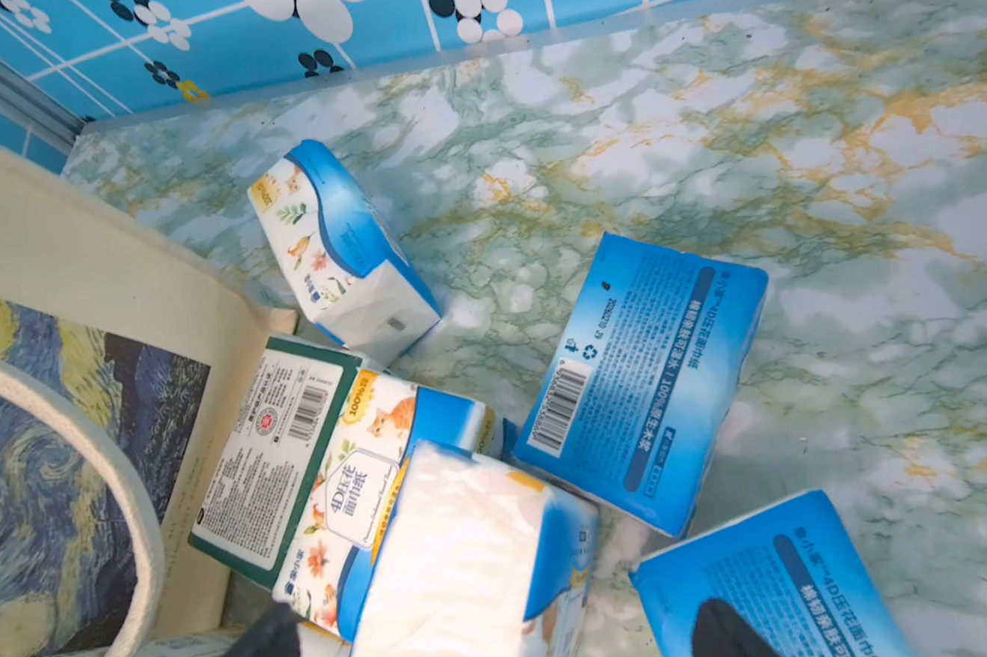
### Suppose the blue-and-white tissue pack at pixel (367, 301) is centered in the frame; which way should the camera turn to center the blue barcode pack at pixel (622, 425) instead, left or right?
right

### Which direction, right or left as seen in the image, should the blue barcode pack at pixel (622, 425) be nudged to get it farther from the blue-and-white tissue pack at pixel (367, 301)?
right

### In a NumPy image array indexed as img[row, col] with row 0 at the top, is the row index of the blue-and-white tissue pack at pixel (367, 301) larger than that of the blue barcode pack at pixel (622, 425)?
no

